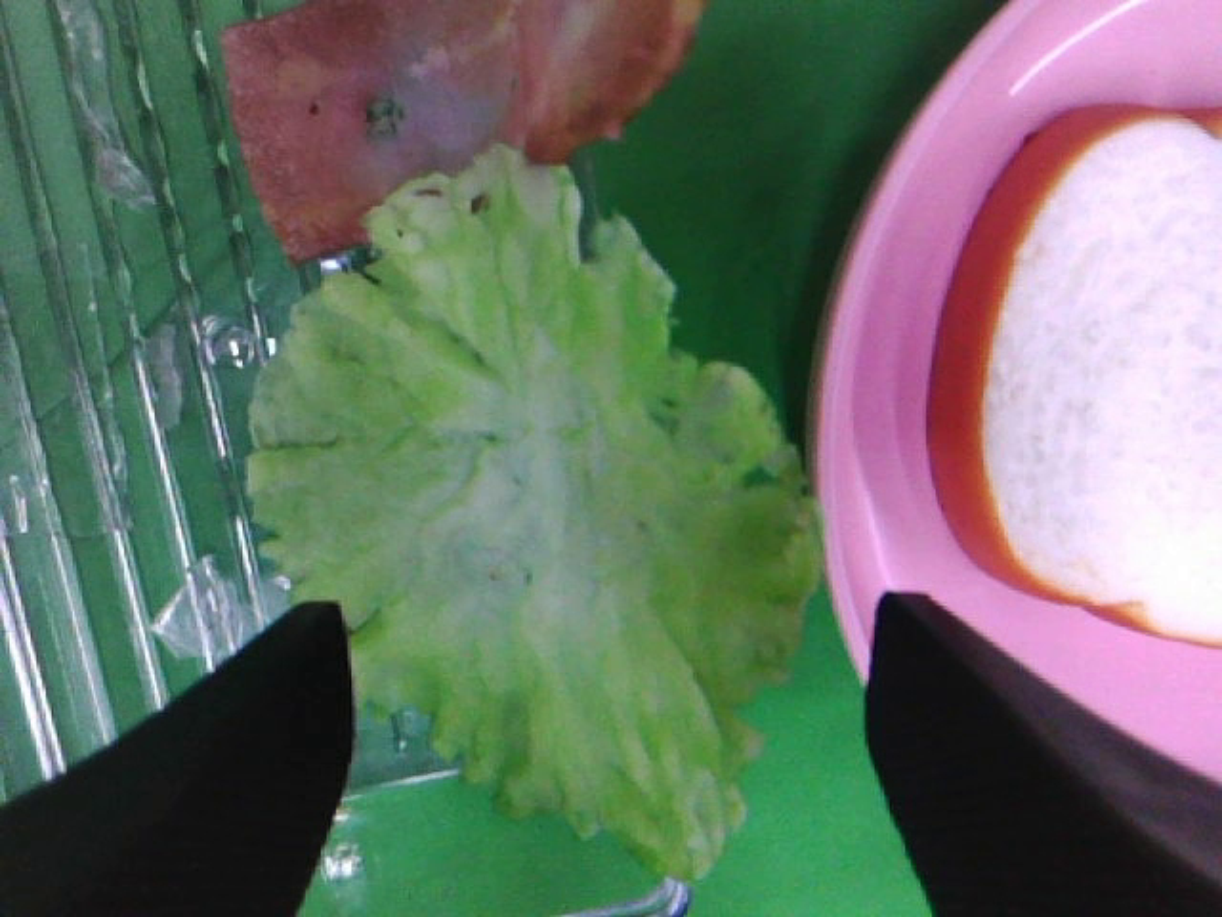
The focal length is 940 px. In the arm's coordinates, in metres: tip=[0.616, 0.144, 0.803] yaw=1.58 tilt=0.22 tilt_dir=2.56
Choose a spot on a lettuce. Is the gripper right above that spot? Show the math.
Lettuce: pixel (518, 575)
Spot straight below the gripper: (582, 589)
Gap right in the image ≈ -0.009 m
Gap up in the image ≈ -0.004 m
Image right, in the arm's axes = (cos(yaw), sin(yaw)) = (cos(1.58), sin(1.58)) = (-0.009, 1.000)
Image up, in the arm's axes = (-sin(yaw), cos(yaw)) = (-1.000, -0.009)
Move = gap right × image right + gap up × image up = -0.009 × (-0.009, 1.000) + (-0.004) × (-1.000, -0.009) = (0.004, -0.009) m
Target = tip + move = (0.616, 0.144) + (0.004, -0.009) = (0.620, 0.135) m
Distance to move = √(0.004² + (-0.009)²) = 0.010 m
Lined up (within 0.02 m)? 0.010 < 0.02, so yes
